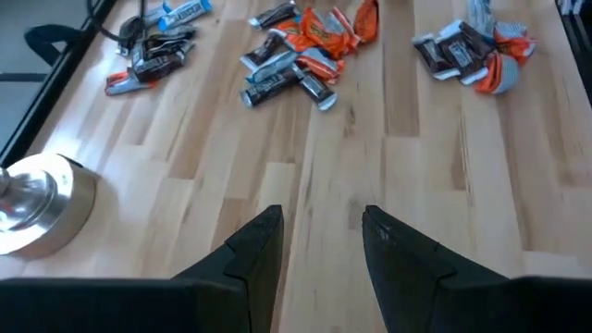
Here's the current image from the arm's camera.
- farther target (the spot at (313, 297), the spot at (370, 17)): The spot at (370, 17).
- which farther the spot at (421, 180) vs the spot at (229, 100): The spot at (229, 100).
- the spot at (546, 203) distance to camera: 0.295 metres.
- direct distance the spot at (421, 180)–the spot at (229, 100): 0.270 metres.
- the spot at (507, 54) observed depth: 0.362 metres.
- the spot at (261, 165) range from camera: 0.364 metres.
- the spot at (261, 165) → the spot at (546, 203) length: 0.302 metres.
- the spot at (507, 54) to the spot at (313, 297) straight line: 0.365 metres.
